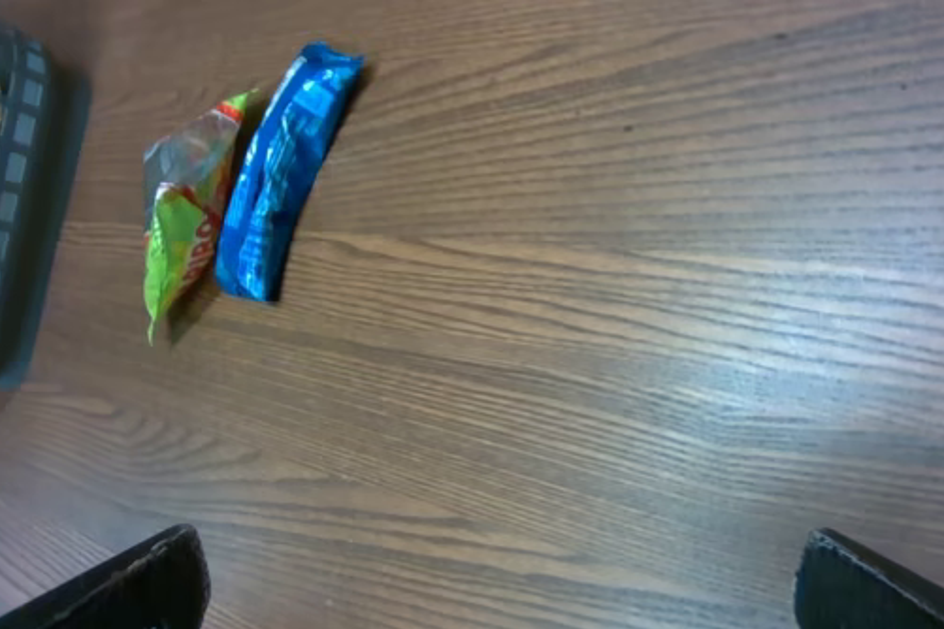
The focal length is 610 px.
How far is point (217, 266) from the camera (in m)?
0.449
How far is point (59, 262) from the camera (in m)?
0.604
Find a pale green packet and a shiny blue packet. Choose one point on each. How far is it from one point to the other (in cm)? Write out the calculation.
Pale green packet: at (187, 159), depth ≈ 44.6 cm
Shiny blue packet: at (291, 140), depth ≈ 41.8 cm
Offset in the image plane ≈ 8.6 cm
Depth offset = 44.6 − 41.8 = 2.8 cm
Straight-line distance = √(offset in the image plane² + depth offset²) = √(8.6² + 2.8²) = 9.0 cm
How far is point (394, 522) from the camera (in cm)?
38.3
